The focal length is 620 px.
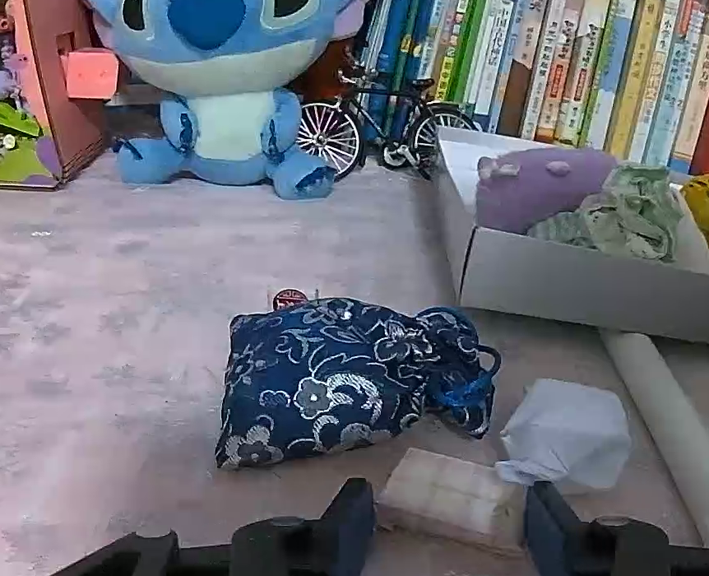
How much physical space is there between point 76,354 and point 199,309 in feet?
0.189

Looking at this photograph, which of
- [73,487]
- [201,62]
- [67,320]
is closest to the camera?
[73,487]

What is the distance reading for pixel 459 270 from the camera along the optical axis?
0.840 ft

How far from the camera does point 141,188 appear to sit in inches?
15.03

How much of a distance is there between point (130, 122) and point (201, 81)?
134 mm

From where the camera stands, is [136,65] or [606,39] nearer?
[136,65]

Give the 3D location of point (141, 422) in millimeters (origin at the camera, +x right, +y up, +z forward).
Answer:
(-70, -42, 188)

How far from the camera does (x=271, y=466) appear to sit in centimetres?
17.9

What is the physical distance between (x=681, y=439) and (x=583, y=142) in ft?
1.412

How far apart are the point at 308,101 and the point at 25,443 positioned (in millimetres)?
368

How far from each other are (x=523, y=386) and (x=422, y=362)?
0.189 ft

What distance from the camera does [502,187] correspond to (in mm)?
298

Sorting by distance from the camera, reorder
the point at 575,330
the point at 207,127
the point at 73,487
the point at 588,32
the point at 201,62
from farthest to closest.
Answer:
1. the point at 588,32
2. the point at 207,127
3. the point at 201,62
4. the point at 575,330
5. the point at 73,487

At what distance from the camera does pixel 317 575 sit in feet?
0.305

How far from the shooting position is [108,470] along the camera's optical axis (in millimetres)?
167

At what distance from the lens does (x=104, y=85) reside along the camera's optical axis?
390 millimetres

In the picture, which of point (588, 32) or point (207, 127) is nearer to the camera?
point (207, 127)

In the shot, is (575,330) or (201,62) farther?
(201,62)

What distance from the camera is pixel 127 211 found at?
34.6 cm

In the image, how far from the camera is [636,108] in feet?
1.765

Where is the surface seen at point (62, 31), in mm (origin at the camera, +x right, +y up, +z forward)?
(-214, 184, 377)

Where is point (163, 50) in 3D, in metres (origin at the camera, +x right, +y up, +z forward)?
(-0.120, 0.145, 0.344)
